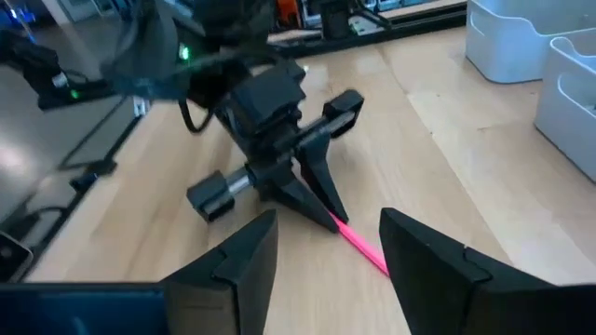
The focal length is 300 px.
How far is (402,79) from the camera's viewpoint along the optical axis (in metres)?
0.440

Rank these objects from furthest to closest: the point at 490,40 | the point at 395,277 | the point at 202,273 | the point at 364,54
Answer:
the point at 364,54, the point at 490,40, the point at 395,277, the point at 202,273

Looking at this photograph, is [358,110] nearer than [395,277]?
No

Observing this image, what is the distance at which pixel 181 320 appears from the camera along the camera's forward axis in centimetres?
3.8

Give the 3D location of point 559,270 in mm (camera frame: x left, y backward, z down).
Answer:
(-174, -199, 68)

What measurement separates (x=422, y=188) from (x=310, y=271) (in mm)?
128

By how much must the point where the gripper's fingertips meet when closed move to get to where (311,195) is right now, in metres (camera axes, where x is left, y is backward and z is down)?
(0.000, -0.152, 0.005)

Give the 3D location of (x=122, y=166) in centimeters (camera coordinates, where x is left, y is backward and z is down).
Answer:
(23.9, -40.6, -0.4)

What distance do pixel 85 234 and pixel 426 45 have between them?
22.21 inches

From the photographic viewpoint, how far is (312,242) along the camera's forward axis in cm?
25.5

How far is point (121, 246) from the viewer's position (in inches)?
11.57

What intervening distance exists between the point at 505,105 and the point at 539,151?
84 mm

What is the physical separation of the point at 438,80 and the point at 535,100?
4.61 inches

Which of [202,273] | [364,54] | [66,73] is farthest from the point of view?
[66,73]

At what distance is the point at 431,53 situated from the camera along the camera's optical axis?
1.592 ft

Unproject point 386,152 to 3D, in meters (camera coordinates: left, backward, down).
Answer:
(-0.093, -0.323, -0.018)

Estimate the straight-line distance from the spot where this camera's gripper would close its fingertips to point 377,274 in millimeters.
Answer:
136

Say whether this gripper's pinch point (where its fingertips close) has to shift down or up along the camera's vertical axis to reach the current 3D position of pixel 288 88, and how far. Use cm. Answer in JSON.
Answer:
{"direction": "up", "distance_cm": 7.9}

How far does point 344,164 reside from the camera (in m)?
0.322

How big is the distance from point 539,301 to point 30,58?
78.3 centimetres

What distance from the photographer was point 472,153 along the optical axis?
0.978 ft

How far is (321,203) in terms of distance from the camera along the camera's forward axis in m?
0.275

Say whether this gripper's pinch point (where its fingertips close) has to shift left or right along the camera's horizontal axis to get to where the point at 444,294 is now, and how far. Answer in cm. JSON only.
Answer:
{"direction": "right", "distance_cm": 2.2}

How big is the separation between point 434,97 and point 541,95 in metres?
0.117

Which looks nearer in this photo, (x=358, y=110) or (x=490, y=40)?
(x=358, y=110)

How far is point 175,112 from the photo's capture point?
505 mm

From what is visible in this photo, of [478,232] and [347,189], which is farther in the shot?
[347,189]
